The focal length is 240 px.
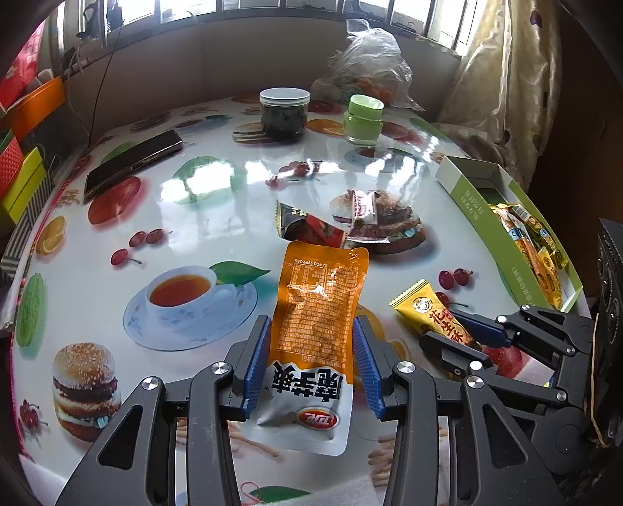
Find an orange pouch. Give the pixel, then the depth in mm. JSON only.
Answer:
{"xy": [319, 311], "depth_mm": 129}

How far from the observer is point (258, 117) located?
1.127ft

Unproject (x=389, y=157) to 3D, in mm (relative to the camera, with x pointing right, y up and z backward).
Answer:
(111, 145, -298)

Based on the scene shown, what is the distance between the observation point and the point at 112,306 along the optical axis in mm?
145

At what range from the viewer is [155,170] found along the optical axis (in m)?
0.244

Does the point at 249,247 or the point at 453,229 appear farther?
the point at 453,229

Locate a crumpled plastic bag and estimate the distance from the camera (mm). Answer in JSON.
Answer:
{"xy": [370, 66], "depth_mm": 350}

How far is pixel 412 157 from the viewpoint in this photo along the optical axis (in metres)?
0.308

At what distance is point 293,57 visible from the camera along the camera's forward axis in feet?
1.322

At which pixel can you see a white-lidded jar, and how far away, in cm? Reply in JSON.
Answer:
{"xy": [284, 115], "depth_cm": 27.9}

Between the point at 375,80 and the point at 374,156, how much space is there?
0.813ft

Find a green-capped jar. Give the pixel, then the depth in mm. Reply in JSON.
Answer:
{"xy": [363, 119], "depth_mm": 277}

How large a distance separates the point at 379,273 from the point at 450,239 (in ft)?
0.329

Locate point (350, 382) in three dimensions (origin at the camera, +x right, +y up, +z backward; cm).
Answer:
(2.1, -6.4, -11.3)

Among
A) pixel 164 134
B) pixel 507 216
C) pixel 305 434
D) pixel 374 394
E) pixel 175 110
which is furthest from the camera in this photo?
pixel 175 110

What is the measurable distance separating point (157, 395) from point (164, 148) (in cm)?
32.0

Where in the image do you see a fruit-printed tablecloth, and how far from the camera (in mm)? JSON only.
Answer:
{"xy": [203, 218], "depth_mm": 203}

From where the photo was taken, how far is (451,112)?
55.9 cm

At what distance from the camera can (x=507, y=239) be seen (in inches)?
7.31

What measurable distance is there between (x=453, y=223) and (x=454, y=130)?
1.731 feet

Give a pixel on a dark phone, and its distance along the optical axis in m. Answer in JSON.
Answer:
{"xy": [132, 164], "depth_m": 0.238}

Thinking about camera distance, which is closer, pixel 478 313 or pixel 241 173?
pixel 478 313

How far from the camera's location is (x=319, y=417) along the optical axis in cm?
10.1
